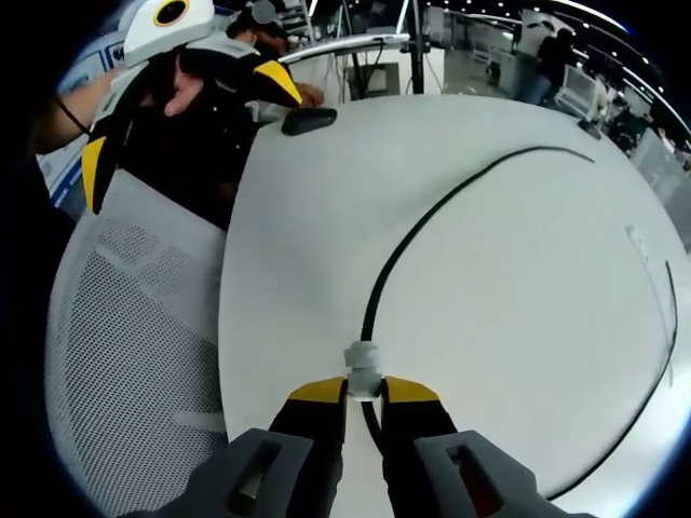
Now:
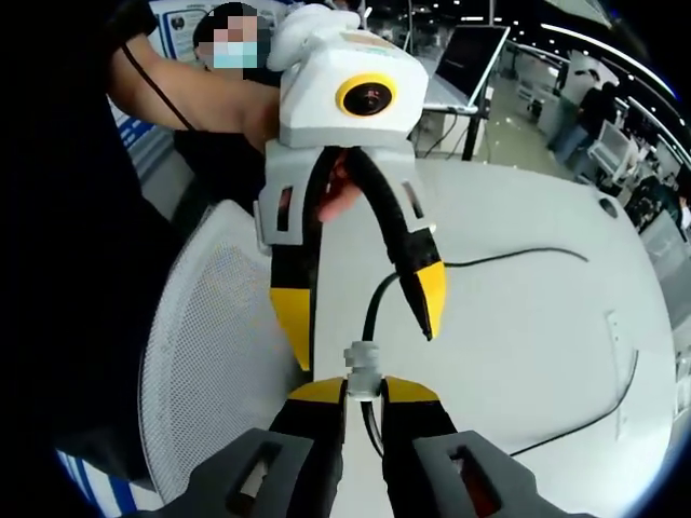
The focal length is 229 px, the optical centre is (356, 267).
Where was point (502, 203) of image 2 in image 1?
[464, 122]
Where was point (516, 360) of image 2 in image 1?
[539, 301]
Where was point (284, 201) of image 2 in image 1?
moved
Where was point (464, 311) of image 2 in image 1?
[437, 239]
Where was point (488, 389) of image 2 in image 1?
[506, 355]
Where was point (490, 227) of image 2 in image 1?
[453, 143]
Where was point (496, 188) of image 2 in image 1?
[453, 111]
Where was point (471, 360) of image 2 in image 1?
[465, 313]
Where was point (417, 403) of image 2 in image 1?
on the gripper
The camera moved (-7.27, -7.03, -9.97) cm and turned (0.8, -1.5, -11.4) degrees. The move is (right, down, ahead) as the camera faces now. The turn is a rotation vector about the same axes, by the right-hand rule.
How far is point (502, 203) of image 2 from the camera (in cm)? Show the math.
Same point in image 1: (464, 122)
Lens distortion: too large to triangulate
Depth ≈ 41.1 cm
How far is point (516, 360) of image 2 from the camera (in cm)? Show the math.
Same point in image 1: (539, 301)
Lens distortion: too large to triangulate
Depth ≈ 24.7 cm
